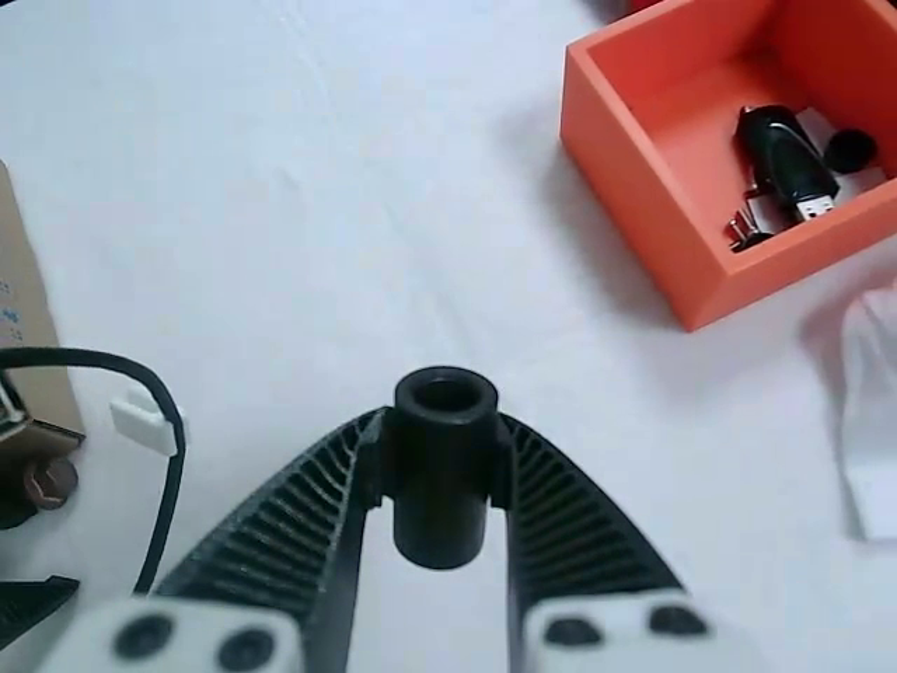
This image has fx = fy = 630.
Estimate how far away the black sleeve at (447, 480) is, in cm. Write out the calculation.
True size ≈ 4.4 cm
Endpoints: (447, 366), (447, 569)
Apparent size = 569 - 366 = 203 px
Distance from the camera = focal length · true size / apparent size = 630 · 4.4 / 203 = 13.7 cm
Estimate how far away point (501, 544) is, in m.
0.21
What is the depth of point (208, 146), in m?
0.29
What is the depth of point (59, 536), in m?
0.23
